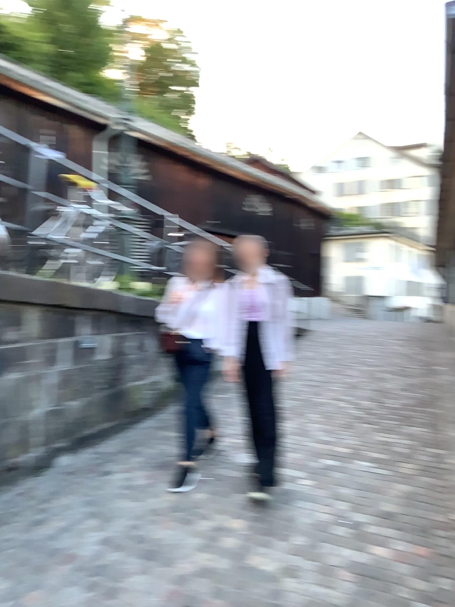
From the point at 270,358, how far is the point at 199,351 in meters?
0.52

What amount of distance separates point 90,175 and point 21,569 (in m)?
3.06

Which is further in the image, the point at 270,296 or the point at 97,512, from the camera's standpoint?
the point at 270,296

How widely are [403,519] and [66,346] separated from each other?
2585mm

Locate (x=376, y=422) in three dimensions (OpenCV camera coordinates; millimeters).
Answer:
(1418, 1181, 4754)

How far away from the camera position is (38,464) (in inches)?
140

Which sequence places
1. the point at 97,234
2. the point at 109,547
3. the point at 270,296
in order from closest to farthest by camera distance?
1. the point at 109,547
2. the point at 270,296
3. the point at 97,234

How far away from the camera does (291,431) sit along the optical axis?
4.53m

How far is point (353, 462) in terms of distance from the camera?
3824 millimetres

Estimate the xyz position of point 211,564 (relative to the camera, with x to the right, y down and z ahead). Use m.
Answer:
(-0.08, 1.33, 2.51)

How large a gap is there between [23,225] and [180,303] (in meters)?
1.25

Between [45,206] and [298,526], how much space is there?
285cm

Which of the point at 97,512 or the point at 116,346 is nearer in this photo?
the point at 97,512

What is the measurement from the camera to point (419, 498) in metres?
3.27

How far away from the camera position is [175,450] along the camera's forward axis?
13.2 ft

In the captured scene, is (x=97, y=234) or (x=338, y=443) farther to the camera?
(x=97, y=234)

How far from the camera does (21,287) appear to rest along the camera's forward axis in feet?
10.9

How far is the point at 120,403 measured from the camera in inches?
180

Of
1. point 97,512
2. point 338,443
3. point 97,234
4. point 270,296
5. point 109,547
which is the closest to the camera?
point 109,547

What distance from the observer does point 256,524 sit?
9.51 ft

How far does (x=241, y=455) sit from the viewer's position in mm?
3936

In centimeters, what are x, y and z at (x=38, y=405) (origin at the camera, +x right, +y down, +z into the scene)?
(-133, 77, 356)

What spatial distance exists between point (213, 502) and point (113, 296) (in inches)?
75.7
